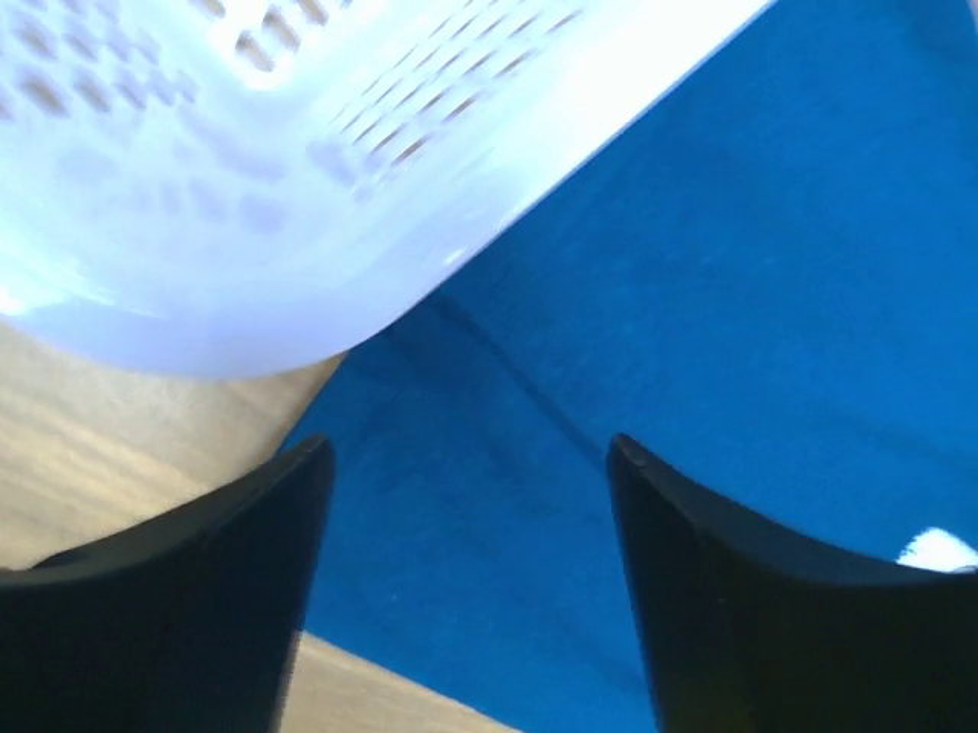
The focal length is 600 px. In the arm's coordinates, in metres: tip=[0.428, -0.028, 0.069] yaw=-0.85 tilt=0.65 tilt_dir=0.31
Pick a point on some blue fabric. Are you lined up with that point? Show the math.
Blue fabric: pixel (744, 293)
Where the gripper would land if it went straight down: (426, 386)
Offset right in the picture ≈ 0.122 m
Offset up in the picture ≈ 0.025 m
Picture right, in the arm's axes = (cos(yaw), sin(yaw)) = (cos(-0.85), sin(-0.85)) = (0.660, -0.751)
Picture up, in the arm's axes = (-sin(yaw), cos(yaw)) = (0.751, 0.660)
Move = offset right × picture right + offset up × picture up = 0.122 × (0.660, -0.751) + 0.025 × (0.751, 0.660) = (0.099, -0.075) m
Target = tip + move = (0.428, -0.028) + (0.099, -0.075) = (0.527, -0.103) m
Distance to move = √(0.099² + (-0.075)²) = 0.124 m
Lined up (within 0.02 m)? 0.124 ≥ 0.02, so no
